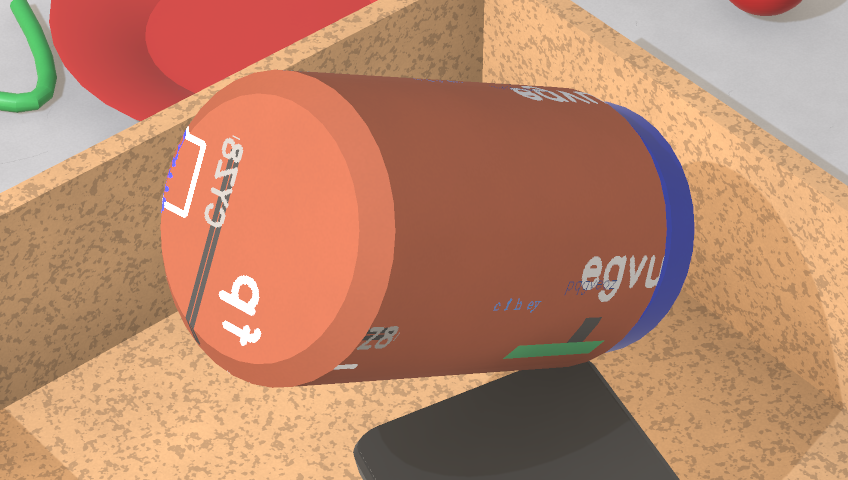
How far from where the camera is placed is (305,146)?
643mm

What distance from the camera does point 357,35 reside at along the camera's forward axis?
2.695ft

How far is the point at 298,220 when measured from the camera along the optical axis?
2.116 ft

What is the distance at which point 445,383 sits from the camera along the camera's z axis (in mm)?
810

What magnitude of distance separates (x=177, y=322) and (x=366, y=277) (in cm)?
20.5

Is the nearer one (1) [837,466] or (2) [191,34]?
(1) [837,466]

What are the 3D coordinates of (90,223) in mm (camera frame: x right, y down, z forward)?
(-97, -5, 784)

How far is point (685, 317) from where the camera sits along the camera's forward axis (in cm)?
83.2

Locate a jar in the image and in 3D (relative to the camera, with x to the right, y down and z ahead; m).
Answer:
(418,228), at (-0.001, -0.003, 0.640)

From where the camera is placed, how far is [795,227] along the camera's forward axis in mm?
782

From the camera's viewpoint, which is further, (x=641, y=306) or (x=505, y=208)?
(x=641, y=306)

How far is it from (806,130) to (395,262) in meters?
0.304

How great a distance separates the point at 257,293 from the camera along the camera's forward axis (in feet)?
2.145

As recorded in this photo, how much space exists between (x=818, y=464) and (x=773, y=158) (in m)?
0.090

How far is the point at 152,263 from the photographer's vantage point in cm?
81.3

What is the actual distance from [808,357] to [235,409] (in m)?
0.171

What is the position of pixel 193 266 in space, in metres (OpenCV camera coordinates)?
(-0.057, 0.007, 0.667)

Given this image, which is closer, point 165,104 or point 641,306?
point 641,306
